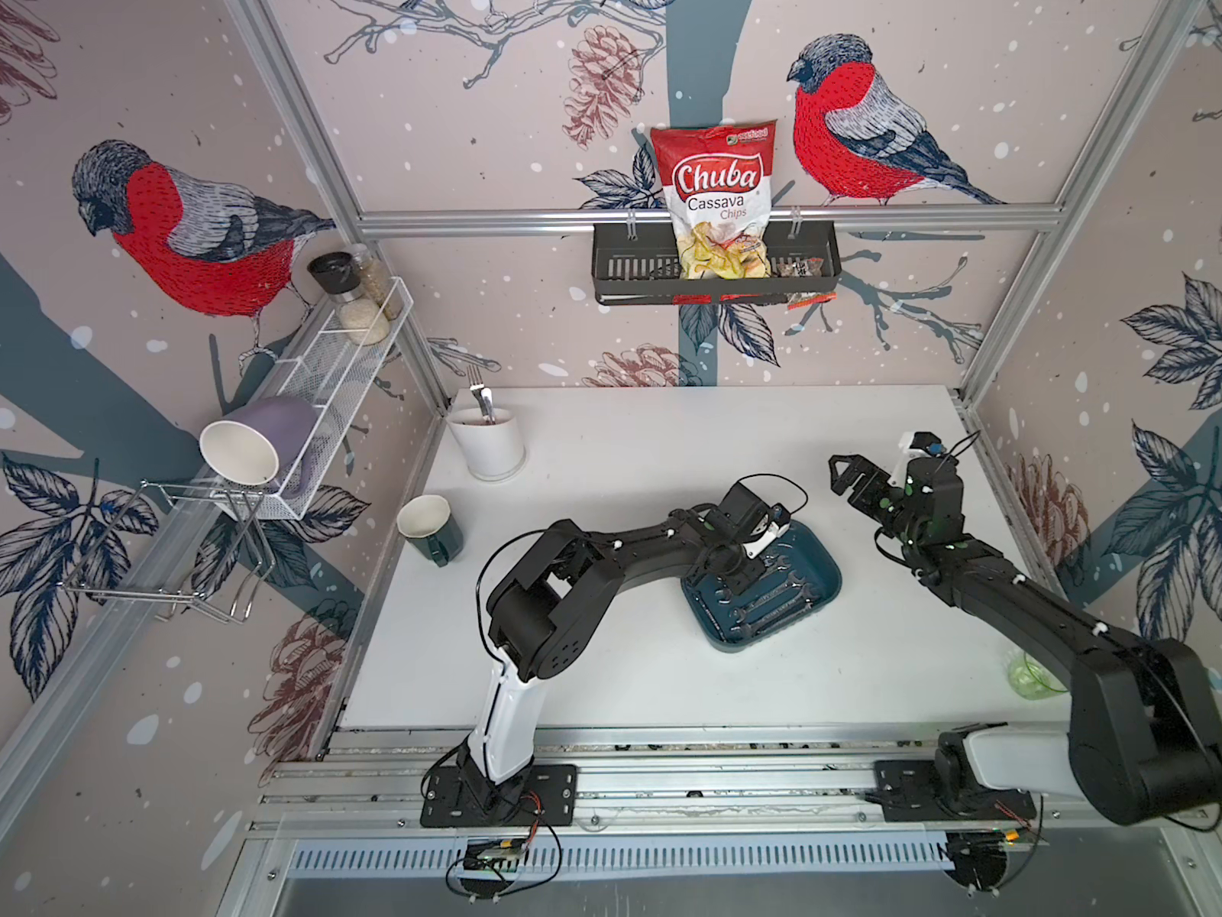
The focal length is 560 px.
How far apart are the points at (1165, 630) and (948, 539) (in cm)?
40.1
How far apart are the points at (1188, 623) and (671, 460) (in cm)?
81.9
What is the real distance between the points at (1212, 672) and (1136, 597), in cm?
13.2
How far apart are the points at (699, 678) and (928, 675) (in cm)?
34.9
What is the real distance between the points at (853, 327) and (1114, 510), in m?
0.560
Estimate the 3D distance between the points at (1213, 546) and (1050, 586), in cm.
31.0
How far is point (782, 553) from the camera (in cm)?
97.7
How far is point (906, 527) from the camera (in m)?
0.727
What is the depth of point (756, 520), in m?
0.788
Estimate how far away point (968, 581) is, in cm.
60.7
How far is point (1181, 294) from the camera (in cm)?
74.3
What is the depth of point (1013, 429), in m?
1.132
